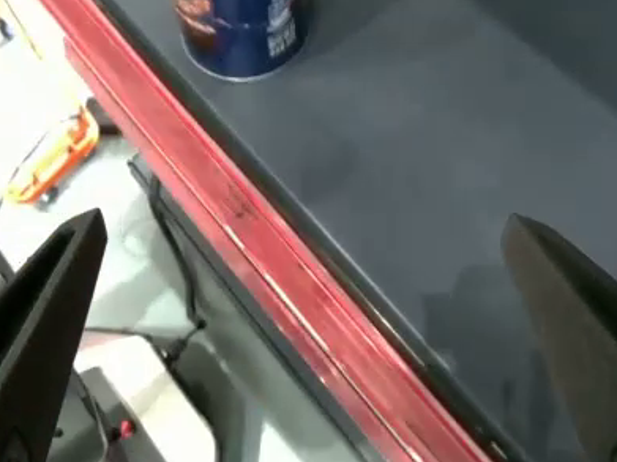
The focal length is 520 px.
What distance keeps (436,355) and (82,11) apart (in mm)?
277

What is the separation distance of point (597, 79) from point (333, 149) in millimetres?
133

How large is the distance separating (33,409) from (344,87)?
22.4 cm

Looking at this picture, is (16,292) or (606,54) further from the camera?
(606,54)

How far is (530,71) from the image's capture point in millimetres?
267

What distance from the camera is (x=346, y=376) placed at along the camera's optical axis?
10.02 inches

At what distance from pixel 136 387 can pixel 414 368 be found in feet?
3.23

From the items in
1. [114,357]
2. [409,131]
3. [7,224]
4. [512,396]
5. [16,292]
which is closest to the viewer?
[16,292]

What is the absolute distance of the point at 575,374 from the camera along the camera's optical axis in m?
0.10

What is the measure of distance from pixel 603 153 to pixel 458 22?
0.324ft

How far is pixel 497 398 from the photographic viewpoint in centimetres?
21.5

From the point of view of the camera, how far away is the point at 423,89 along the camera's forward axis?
0.27 metres

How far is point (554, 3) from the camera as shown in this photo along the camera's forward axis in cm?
28.0

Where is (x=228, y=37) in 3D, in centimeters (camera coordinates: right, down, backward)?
(-3.9, -9.3, -24.6)

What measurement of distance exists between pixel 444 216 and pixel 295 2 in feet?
0.40

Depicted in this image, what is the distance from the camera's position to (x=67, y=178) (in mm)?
1400

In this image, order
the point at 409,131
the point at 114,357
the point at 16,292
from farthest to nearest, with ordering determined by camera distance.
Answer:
1. the point at 114,357
2. the point at 409,131
3. the point at 16,292

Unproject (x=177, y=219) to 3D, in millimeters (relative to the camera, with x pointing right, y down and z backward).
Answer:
(-342, -28, -1321)

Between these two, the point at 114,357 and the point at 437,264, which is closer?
the point at 437,264

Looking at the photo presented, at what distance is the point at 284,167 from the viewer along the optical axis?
0.839ft

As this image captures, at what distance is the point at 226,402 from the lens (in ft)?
3.96

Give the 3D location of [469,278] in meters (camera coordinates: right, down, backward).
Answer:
(0.071, 0.021, -0.233)

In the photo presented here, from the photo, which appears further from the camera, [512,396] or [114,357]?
[114,357]
